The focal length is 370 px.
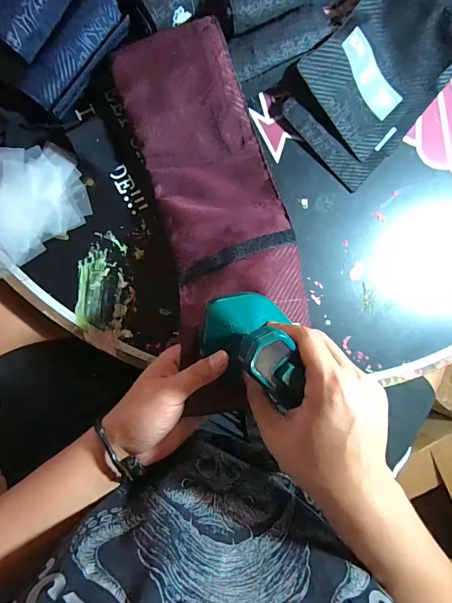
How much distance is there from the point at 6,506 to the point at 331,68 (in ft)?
1.796

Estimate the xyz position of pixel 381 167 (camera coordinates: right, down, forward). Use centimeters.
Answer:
(19.7, -16.9, 47.0)

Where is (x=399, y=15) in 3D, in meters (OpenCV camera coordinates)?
(0.209, -0.344, 0.447)

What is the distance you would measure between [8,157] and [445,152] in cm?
54.6

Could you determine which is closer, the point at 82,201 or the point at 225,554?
the point at 225,554

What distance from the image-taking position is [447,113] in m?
0.479

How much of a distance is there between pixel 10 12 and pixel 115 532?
473mm

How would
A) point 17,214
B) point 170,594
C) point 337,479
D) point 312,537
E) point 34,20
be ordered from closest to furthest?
point 170,594 → point 337,479 → point 312,537 → point 34,20 → point 17,214

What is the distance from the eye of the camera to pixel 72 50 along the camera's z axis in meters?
0.403

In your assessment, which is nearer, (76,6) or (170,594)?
(170,594)

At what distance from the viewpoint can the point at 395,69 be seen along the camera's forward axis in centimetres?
46.5

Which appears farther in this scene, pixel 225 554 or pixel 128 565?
pixel 225 554

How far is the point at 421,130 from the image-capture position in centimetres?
47.8

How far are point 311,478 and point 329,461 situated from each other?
2.1cm

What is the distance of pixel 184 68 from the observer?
40.8 centimetres

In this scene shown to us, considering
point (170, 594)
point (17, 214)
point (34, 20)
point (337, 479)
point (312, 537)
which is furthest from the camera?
point (17, 214)

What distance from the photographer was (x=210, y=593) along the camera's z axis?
23.8cm

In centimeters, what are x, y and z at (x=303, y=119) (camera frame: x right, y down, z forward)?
(9.5, -22.3, 45.5)

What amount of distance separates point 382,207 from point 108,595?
1.543ft

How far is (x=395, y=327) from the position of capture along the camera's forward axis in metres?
0.472

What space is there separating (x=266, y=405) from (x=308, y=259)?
233 mm

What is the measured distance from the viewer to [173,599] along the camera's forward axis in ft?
0.735

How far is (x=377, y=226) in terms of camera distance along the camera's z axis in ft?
1.545
